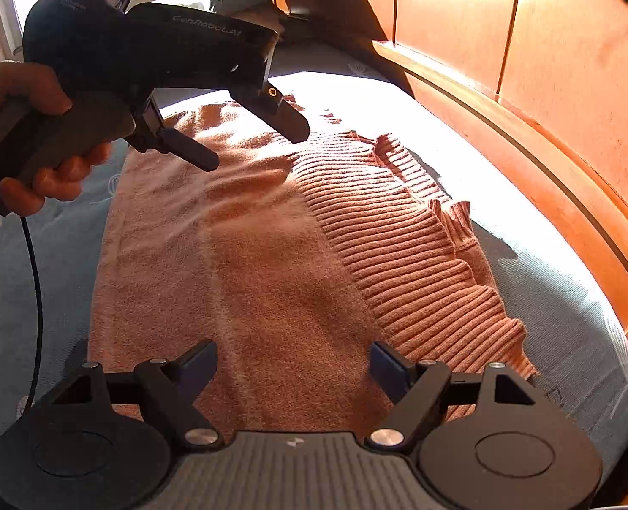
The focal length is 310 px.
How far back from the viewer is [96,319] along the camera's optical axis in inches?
7.50

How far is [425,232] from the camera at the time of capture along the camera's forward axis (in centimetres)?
22.0

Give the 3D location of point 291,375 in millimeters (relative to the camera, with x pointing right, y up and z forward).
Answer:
(-11, -61, 153)

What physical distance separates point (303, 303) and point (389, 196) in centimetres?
12.4

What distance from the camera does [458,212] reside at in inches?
9.25

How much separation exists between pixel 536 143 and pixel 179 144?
1.064 ft

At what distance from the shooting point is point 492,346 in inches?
6.29

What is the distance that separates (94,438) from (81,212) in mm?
370

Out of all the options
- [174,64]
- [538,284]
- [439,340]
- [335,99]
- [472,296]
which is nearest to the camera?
[174,64]

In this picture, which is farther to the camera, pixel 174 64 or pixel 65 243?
pixel 65 243

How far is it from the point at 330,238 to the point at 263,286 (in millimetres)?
57

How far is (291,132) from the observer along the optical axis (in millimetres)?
181

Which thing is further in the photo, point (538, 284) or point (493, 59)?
point (493, 59)

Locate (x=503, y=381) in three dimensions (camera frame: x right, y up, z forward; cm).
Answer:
(5.8, -3.7, 7.8)

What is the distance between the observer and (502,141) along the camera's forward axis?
1.000ft

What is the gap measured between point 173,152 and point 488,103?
1.074ft

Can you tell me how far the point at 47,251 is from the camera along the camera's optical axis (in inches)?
10.57

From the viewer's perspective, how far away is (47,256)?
0.867ft

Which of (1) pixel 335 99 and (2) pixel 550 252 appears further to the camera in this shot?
(1) pixel 335 99

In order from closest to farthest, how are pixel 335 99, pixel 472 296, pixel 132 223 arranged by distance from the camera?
pixel 472 296 → pixel 132 223 → pixel 335 99

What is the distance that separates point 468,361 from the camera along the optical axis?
15.4cm

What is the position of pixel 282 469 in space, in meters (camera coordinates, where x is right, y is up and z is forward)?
(-0.005, -0.037, 0.045)

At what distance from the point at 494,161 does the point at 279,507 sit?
402 mm
